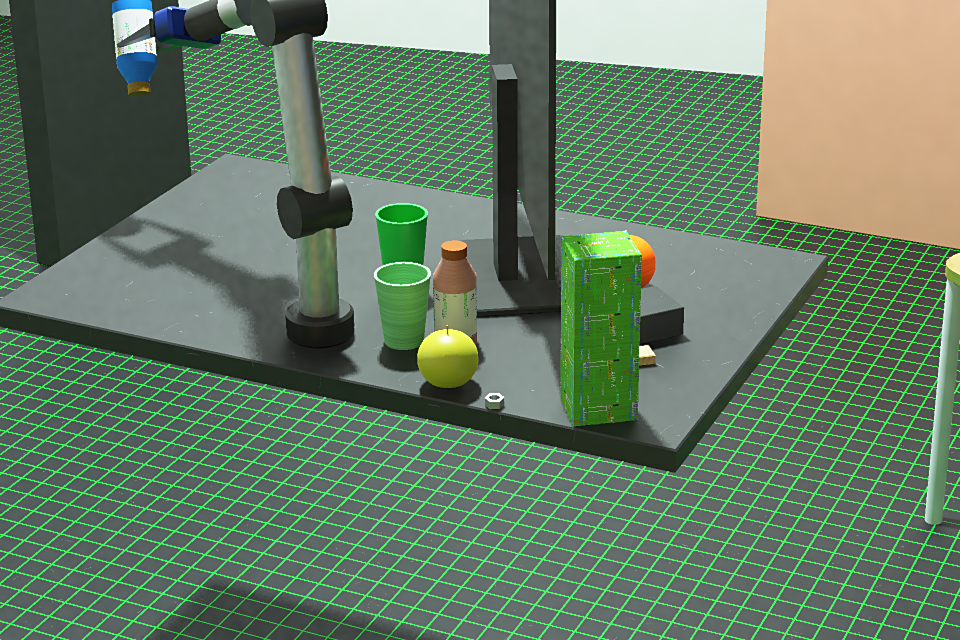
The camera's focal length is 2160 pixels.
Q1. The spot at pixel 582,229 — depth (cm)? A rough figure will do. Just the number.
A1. 292

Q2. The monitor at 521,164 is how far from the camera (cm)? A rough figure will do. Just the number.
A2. 265

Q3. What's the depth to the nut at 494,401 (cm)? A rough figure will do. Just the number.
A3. 245

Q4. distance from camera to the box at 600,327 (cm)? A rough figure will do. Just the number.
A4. 237

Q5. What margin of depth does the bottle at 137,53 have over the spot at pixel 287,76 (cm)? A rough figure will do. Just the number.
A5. 39

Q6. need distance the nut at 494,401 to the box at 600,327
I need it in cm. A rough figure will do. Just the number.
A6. 17

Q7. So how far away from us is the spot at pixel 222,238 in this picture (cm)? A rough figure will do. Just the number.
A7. 290

